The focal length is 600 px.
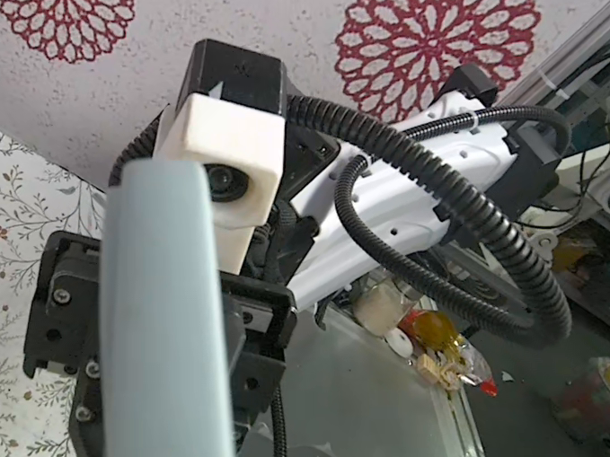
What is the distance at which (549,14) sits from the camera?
28.53 inches

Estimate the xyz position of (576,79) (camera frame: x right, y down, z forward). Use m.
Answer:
(0.280, -0.154, 0.744)

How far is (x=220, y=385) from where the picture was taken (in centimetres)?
6.8

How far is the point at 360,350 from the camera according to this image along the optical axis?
904 millimetres

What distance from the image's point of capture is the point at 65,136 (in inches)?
29.62

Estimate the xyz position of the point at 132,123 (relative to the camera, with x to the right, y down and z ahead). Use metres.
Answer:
(-0.227, -0.128, 0.748)

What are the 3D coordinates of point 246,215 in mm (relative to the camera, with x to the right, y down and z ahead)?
(-19, -4, 183)

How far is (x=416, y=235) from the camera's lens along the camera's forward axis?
42.2 centimetres

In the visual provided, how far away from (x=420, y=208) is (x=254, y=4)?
1.205 ft

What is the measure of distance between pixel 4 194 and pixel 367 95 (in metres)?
0.439

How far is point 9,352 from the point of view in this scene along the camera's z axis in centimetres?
49.9

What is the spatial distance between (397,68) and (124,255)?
0.701 meters

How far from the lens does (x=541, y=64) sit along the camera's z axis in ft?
2.479

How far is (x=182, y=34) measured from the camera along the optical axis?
69.1 centimetres

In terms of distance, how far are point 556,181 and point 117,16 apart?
0.476 meters

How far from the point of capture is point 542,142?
1.613 feet
